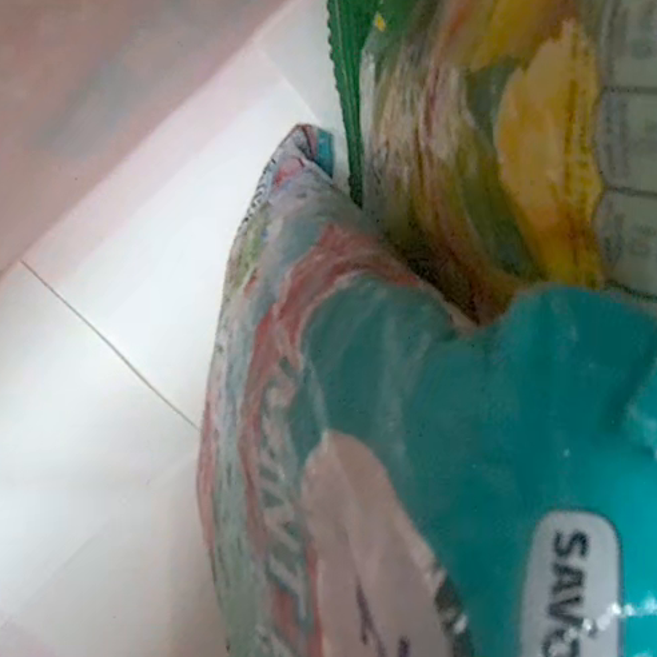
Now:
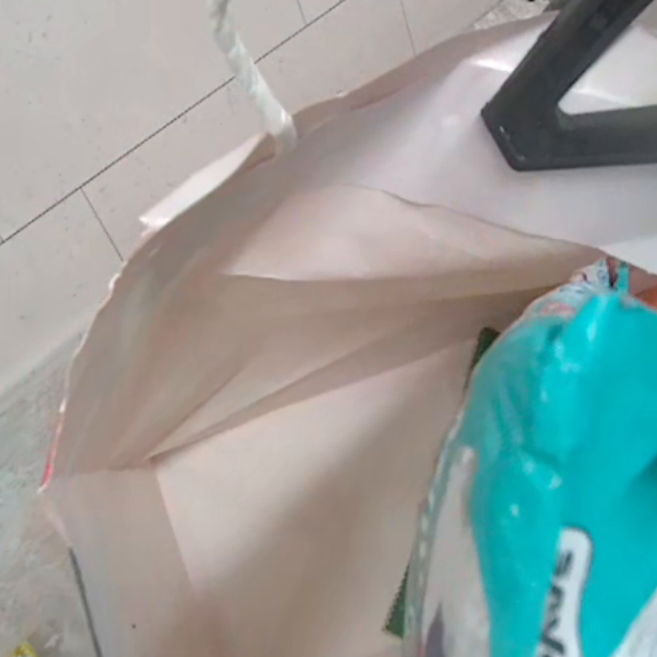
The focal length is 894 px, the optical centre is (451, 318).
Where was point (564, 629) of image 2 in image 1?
moved
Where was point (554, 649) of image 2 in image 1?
moved
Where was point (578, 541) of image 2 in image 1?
moved
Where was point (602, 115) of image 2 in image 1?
moved
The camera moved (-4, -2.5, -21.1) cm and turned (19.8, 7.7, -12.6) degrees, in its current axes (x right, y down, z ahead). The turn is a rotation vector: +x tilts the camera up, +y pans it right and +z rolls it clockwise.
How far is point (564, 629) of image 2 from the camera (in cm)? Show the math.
Same point in image 1: it moved, so can't triangulate
Estimated depth ≈ 8.2 cm
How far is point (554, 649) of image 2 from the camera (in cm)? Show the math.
Same point in image 1: it moved, so can't triangulate
Estimated depth ≈ 8.1 cm
